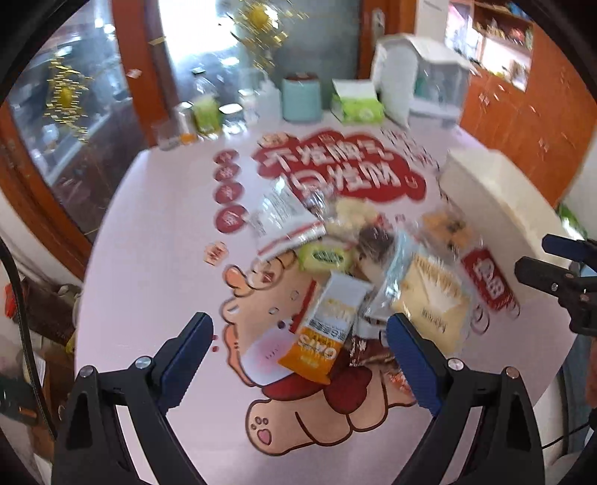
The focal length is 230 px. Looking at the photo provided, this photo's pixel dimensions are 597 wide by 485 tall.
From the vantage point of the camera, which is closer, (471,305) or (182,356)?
(182,356)

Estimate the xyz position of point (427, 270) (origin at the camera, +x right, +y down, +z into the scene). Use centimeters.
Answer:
(15.6, 2.1, 24.4)

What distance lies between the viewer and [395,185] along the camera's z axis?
389mm

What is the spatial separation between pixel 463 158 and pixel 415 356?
463 millimetres

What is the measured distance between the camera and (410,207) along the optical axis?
35.5 centimetres

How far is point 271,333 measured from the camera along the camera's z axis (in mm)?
245

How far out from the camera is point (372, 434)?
0.570 feet

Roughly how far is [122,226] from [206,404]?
361mm

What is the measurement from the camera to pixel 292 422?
188 mm

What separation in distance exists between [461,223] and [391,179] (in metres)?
0.169

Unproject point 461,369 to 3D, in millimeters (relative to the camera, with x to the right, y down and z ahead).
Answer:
(60, 42, 59)

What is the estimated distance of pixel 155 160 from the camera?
0.485 metres

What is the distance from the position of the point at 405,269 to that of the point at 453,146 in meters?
0.549

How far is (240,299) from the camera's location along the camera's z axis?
27.0cm

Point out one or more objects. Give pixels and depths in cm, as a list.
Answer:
- pink printed table (157, 284): 28.3 cm

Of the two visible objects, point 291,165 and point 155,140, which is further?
point 155,140

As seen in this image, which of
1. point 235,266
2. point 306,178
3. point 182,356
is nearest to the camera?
point 182,356

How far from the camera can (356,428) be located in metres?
0.180
